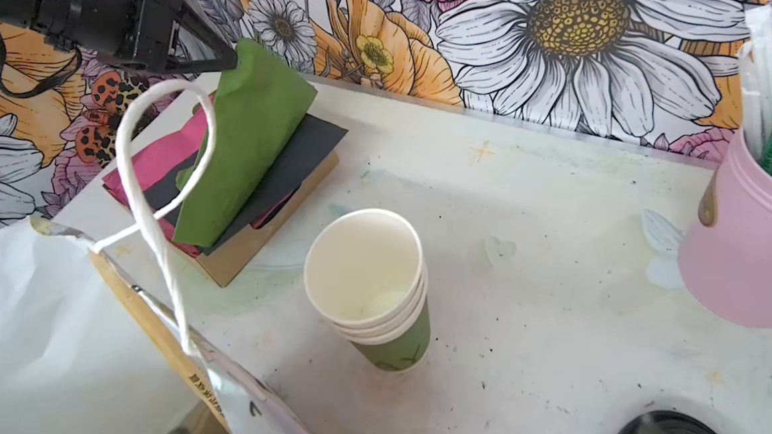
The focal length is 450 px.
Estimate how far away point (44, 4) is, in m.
0.312
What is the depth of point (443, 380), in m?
0.405
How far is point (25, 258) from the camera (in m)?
0.227
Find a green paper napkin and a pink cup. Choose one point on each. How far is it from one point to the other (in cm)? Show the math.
Green paper napkin: pixel (266, 95), depth ~ 48.6 cm
Pink cup: pixel (769, 246), depth ~ 31.8 cm
Difference in the image plane ~ 43.3 cm
Depth difference = 48.6 - 31.8 = 16.8 cm
Straight-line distance = sqrt(difference in the image plane**2 + depth difference**2) = sqrt(43.3**2 + 16.8**2) = 46.4 cm
